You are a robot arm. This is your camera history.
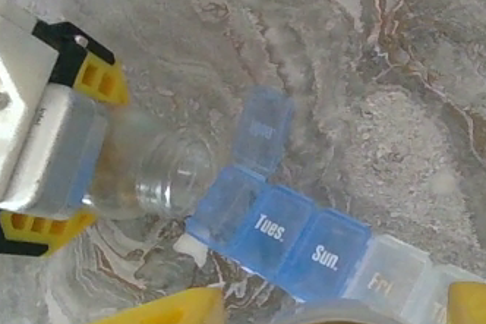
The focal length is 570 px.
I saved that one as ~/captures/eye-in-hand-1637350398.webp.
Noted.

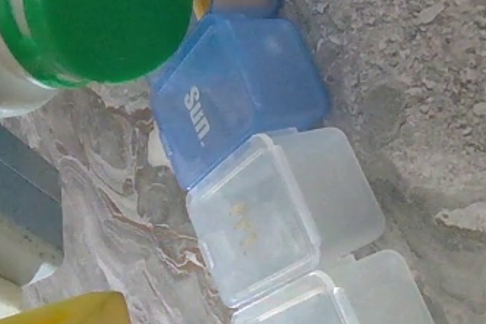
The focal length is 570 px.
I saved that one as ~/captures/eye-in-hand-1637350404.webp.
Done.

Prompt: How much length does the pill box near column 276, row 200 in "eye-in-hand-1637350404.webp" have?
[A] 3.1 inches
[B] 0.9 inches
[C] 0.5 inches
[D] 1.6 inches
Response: D

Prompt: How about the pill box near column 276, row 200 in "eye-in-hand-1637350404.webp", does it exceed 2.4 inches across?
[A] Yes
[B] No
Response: B

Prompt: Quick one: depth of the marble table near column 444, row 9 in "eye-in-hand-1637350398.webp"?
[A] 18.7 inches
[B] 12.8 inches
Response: B

